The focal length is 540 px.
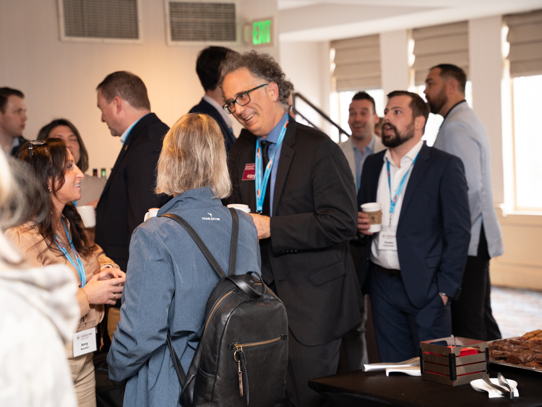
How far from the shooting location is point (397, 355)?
2.83m

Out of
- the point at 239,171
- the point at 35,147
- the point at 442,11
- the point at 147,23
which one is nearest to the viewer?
the point at 35,147

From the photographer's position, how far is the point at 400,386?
1.79 meters

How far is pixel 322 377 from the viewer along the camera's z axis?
1.91 meters

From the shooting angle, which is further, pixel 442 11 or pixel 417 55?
pixel 417 55

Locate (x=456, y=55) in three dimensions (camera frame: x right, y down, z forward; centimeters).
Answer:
(248, -198, 724)

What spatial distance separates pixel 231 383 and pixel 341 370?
2.39 m

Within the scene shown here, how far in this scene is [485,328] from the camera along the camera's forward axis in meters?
3.69

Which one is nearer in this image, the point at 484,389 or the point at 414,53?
the point at 484,389

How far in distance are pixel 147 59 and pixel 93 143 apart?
94cm

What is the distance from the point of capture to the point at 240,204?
2011mm

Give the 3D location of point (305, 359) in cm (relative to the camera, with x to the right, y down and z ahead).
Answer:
(14, 64, 223)

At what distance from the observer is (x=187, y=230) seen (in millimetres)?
1527

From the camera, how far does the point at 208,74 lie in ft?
10.5

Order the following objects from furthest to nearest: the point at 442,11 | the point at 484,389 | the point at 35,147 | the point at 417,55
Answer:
1. the point at 417,55
2. the point at 442,11
3. the point at 35,147
4. the point at 484,389

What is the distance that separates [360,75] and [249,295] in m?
7.67

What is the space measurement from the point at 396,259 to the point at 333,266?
603mm

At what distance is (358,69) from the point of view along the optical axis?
8641 millimetres

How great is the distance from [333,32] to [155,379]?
7.47m

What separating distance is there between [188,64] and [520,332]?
3.97 meters

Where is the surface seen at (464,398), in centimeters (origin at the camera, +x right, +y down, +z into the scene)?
(59, 59, 165)

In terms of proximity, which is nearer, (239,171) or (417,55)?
(239,171)

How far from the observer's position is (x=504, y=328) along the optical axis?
506cm
